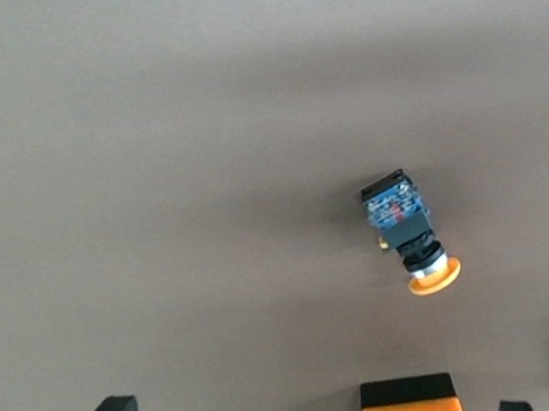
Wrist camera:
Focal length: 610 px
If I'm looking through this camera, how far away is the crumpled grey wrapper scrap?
Crumpled grey wrapper scrap not found.
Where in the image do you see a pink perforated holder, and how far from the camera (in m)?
No pink perforated holder in view.
